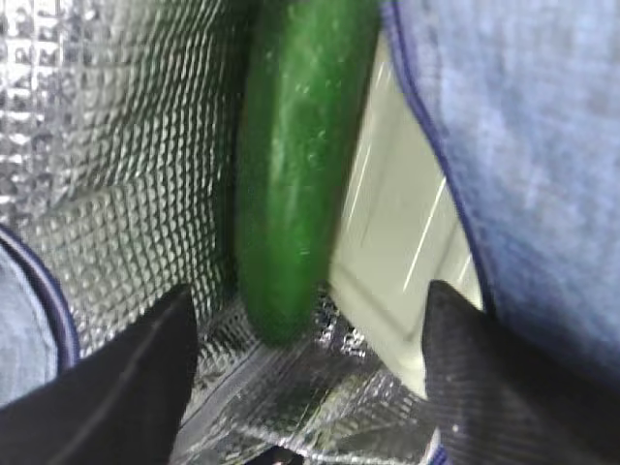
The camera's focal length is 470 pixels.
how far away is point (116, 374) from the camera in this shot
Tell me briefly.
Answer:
Measured from the camera, point (116, 374) is 7.8 cm away.
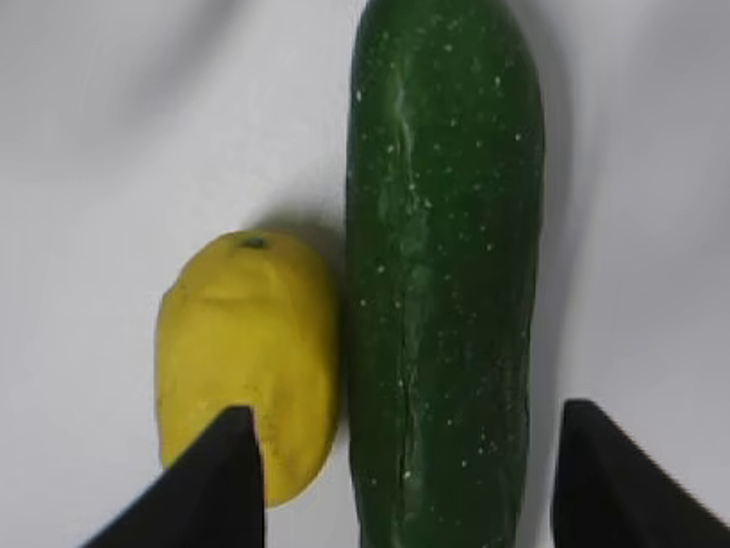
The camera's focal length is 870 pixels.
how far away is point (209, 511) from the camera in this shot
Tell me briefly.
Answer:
Measured from the camera, point (209, 511) is 9.1 cm away.
